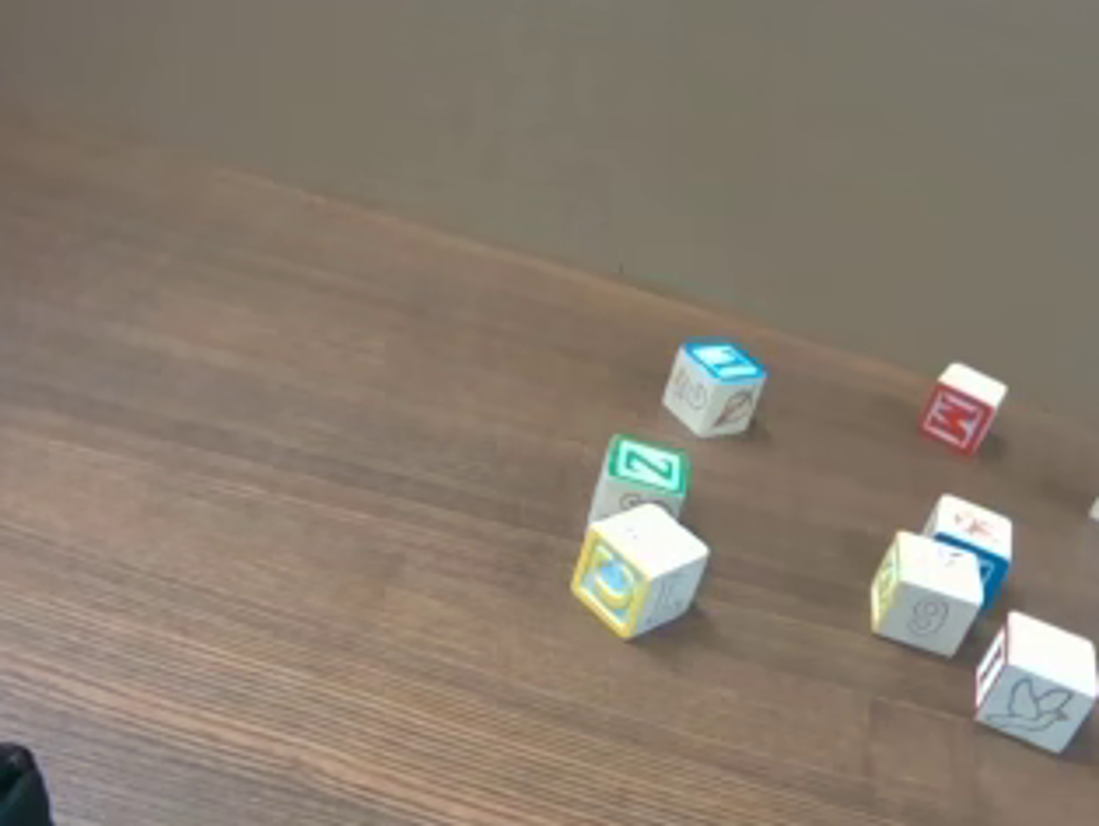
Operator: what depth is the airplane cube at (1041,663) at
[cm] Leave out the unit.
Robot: 37.5
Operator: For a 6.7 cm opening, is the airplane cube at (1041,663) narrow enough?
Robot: yes
